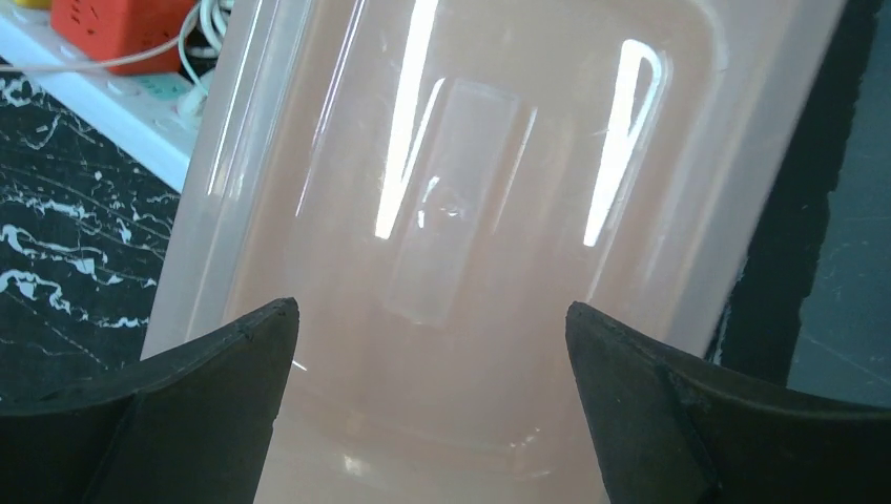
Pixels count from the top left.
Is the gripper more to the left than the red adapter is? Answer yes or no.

no

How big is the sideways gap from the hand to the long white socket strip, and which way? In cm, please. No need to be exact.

20 centimeters left

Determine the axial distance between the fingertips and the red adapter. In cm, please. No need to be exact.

about 22 centimeters

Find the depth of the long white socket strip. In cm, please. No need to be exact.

about 30 centimeters

